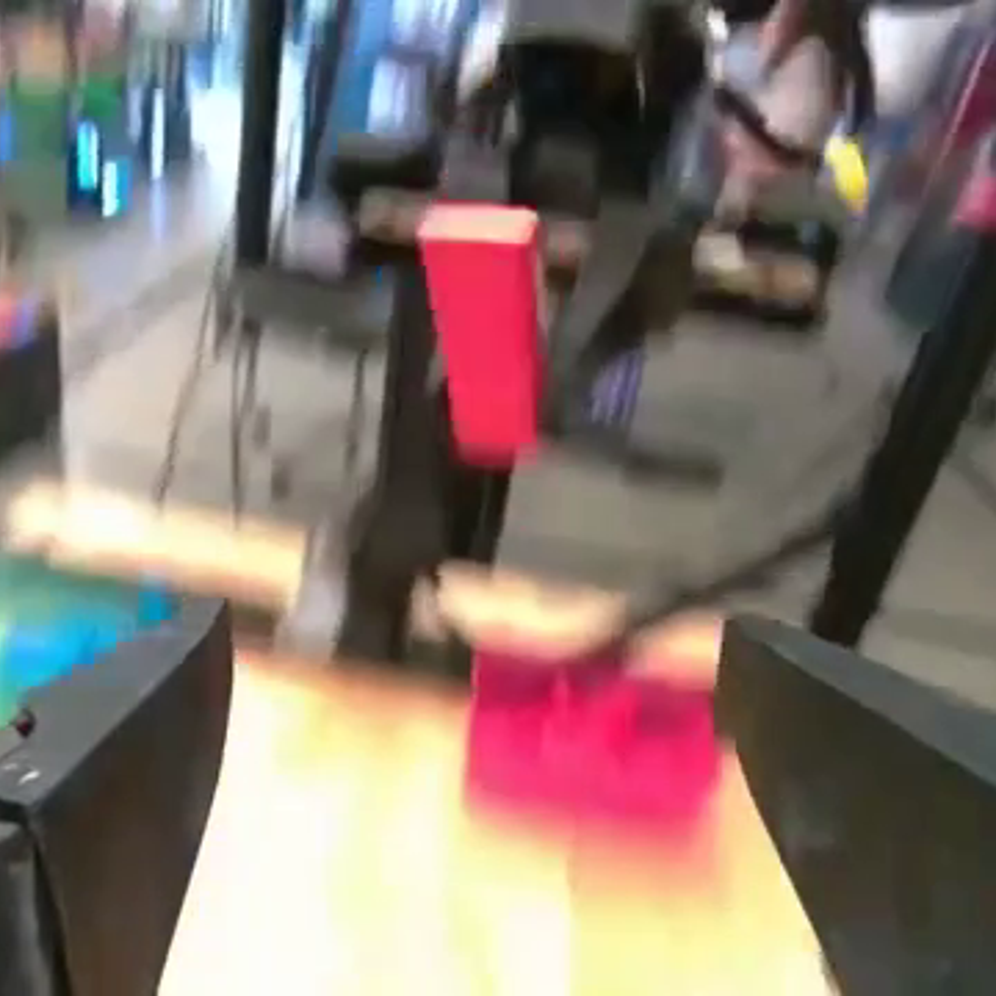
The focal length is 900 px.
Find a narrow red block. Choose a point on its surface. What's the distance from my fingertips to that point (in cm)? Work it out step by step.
Where the fingertips would meet: at (494, 663), depth ≈ 11.0 cm
Narrow red block: at (590, 737), depth ≈ 70.2 cm
Ahead = object depth - fingertip depth = 70.2 - 11.0 = 59.2 cm
Right of the fingertips ≈ 13.0 cm
Down from the fingertips ≈ 16.1 cm
Straight-line distance = √(ahead² + right² + down²) = √(59.2² + 13.0² + 16.1²) = 62.7 cm
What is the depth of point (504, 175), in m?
0.322
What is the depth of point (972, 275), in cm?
56.6
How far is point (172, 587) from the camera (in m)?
0.831
